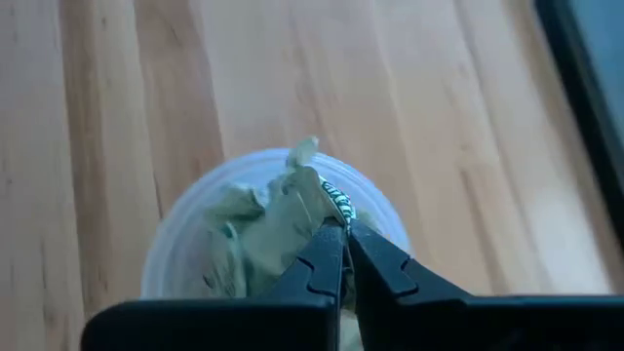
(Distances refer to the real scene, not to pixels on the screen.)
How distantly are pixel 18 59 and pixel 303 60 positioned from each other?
0.184 m

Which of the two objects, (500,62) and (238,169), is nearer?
(238,169)

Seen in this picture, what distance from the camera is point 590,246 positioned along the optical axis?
0.277 metres

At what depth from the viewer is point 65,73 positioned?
0.655 feet

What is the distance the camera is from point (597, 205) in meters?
0.290

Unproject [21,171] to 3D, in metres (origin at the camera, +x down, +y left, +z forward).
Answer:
(-0.003, 0.172, 0.183)

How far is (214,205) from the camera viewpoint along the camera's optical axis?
0.130 metres

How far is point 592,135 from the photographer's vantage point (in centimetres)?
29.2

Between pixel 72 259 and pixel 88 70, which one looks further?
pixel 88 70

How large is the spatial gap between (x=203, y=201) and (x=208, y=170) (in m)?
0.083

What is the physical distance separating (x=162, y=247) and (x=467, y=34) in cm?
31.0

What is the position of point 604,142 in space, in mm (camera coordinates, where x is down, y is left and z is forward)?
(-31, -263, 286)

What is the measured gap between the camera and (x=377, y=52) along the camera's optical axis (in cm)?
26.5

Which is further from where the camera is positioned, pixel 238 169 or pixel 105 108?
pixel 105 108

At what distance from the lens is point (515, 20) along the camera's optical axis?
12.36 inches

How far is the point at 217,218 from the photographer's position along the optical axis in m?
0.129

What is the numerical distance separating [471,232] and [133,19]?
0.973ft

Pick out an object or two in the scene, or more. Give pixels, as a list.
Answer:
- clear cup (183, 232)
